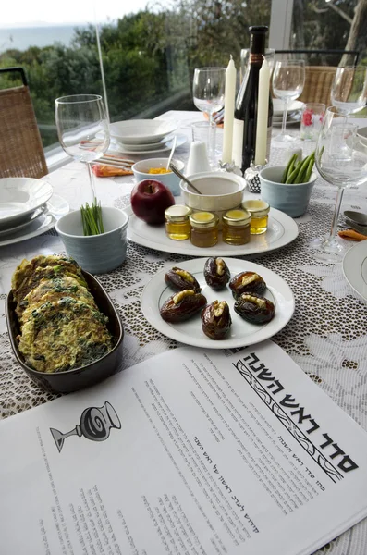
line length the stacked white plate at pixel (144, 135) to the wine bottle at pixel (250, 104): 0.284 m
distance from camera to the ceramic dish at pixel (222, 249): 0.887 m
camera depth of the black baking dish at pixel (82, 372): 0.642 m
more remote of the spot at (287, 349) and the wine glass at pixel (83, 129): the wine glass at pixel (83, 129)
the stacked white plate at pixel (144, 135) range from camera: 1.288 m
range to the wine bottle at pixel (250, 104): 1.124 m
